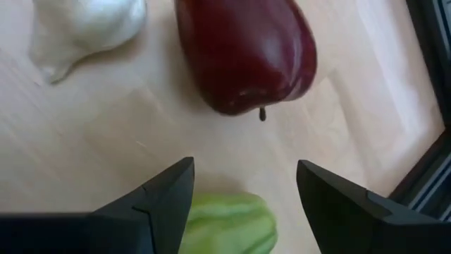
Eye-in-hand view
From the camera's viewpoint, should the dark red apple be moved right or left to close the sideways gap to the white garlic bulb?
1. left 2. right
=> 1. left
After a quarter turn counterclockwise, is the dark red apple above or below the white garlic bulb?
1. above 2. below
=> 1. above
